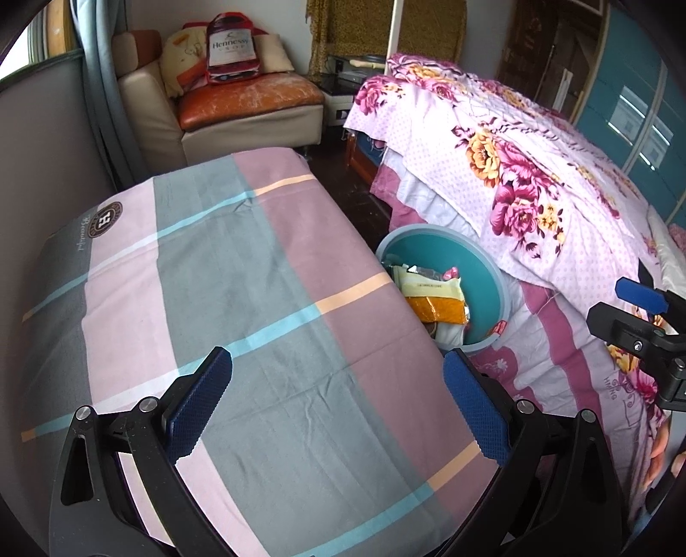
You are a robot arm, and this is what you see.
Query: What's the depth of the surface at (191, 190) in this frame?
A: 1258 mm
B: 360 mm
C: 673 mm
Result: B
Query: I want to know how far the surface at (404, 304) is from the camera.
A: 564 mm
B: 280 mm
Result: B
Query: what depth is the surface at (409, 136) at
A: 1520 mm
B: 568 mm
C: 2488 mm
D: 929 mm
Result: B
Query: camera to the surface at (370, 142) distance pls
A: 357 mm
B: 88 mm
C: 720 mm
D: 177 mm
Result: C
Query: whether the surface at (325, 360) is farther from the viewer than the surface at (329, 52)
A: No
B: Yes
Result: A
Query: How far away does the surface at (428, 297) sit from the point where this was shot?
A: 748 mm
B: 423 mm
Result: B
